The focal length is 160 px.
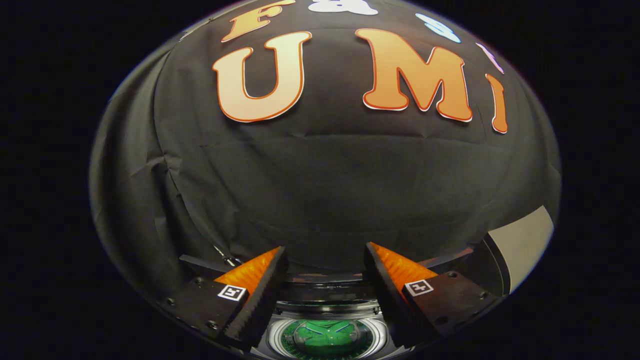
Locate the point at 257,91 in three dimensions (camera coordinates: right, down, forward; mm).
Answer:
(-186, -288, 349)

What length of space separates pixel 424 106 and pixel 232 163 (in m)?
0.620

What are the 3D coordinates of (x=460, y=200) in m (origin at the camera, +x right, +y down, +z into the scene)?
(0.536, 0.083, 0.461)

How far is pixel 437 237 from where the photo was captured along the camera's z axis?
0.555m

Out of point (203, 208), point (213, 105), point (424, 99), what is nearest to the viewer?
point (424, 99)

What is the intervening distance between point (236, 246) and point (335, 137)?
71.3 centimetres

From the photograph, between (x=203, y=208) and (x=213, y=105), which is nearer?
(x=213, y=105)

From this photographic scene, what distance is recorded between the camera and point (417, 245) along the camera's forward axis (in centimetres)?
58.4

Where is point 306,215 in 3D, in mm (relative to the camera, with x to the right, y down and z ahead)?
(-61, 131, 541)

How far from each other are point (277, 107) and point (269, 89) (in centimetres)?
6.9

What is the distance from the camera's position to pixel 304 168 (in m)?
0.455

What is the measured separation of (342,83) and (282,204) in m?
0.459

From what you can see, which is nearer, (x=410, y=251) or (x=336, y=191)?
(x=336, y=191)

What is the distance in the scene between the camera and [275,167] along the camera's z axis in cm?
46.3

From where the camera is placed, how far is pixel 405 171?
431 millimetres

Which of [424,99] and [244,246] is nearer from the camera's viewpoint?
[424,99]

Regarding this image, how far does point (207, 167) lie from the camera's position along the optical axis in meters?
0.488

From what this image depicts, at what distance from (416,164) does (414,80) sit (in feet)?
0.922

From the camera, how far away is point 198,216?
19.41 inches

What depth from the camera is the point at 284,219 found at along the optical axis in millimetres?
565

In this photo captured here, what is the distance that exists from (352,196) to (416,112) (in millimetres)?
343

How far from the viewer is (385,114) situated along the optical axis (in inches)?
14.06

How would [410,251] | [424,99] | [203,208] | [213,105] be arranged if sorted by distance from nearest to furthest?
[424,99] → [213,105] → [203,208] → [410,251]
